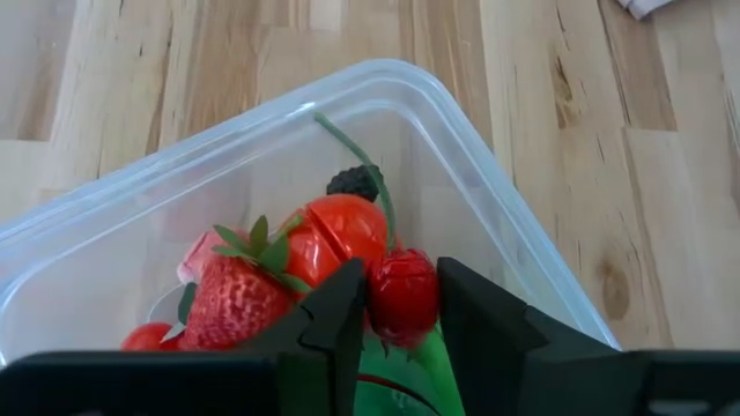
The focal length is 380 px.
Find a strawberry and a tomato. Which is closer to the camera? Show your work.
Strawberry: pixel (401, 279), depth: about 9.4 cm
Tomato: pixel (340, 232), depth: about 12.8 cm
Comparison: 9.4 < 12.8
Answer: strawberry
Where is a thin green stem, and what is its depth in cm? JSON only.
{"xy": [319, 117], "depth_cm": 19.8}
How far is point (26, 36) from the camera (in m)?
0.18
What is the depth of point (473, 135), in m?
0.21
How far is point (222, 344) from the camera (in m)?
0.12
